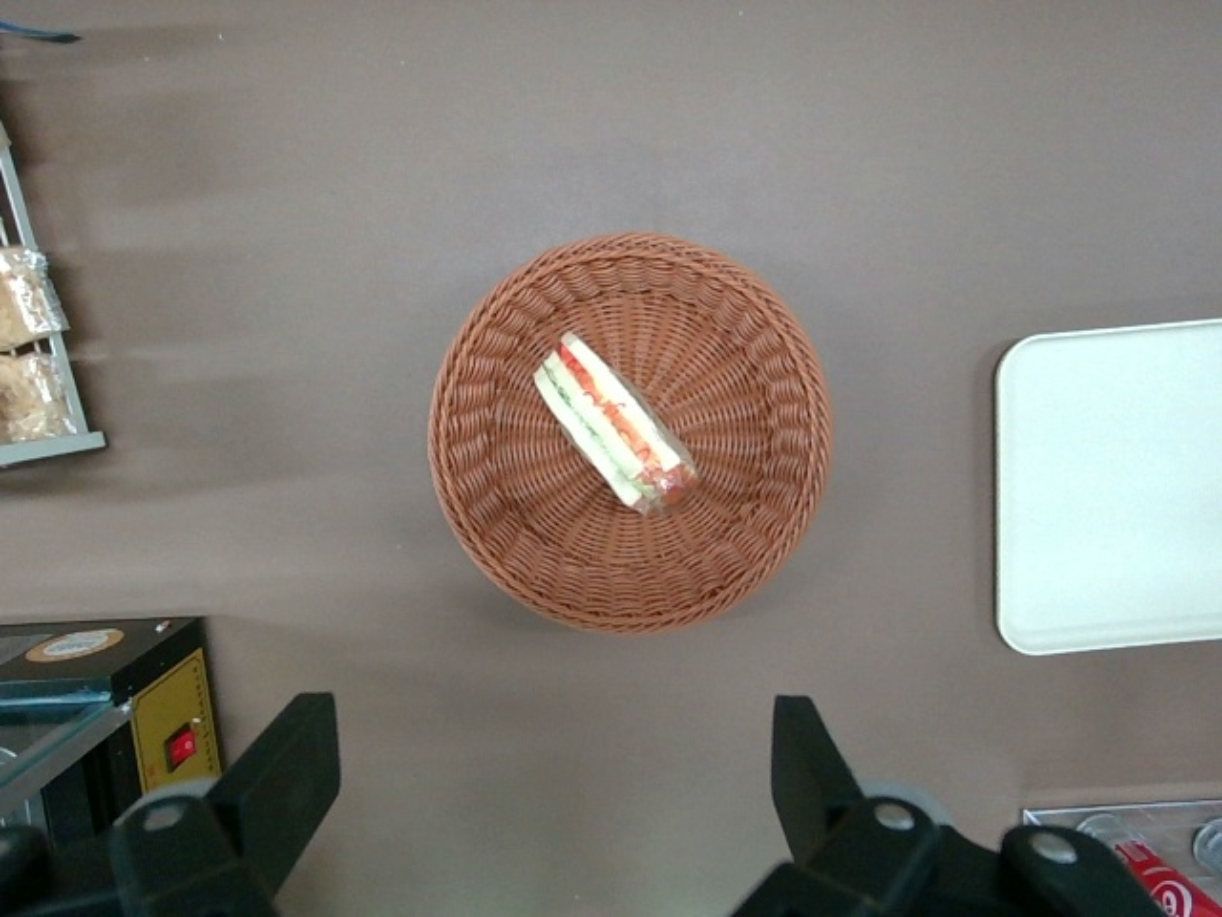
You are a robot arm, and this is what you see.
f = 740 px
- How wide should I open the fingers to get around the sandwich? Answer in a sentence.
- My estimate is 5.3 cm.
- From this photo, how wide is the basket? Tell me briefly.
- Approximately 29.2 cm.
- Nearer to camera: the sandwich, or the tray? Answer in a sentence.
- The nearer one is the sandwich.
